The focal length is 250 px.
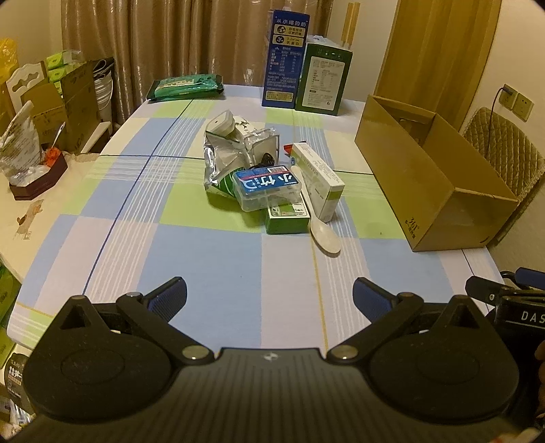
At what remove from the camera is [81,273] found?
0.821 ft

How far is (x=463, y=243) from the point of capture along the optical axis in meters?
0.342

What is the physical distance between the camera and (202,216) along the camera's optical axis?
0.347m

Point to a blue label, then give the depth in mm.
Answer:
[267,186], 316 mm

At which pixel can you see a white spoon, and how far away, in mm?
[322,225], 349 mm

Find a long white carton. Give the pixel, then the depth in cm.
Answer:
[318,176], 34.1 cm

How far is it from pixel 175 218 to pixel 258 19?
140.2cm

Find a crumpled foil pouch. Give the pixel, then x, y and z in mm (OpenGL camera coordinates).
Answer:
(221, 160), at (-78, 92, -397)

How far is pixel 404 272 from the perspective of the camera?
0.317m

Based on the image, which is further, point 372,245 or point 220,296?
point 372,245

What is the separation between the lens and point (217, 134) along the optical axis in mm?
456

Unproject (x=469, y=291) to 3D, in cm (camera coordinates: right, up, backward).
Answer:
(17.0, -6.3, -16.2)

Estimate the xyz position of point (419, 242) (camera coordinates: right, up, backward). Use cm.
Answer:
(22.1, -3.7, -33.2)

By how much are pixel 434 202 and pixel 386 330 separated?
30.1 cm

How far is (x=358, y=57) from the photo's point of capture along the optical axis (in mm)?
855

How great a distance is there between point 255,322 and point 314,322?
0.209ft

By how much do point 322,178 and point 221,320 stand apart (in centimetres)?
21.8

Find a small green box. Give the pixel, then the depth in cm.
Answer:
(287,218), 32.6 cm

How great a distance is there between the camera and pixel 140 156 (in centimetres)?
43.1

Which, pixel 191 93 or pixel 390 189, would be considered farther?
pixel 191 93

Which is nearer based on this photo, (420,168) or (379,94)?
(420,168)

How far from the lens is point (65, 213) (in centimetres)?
31.2
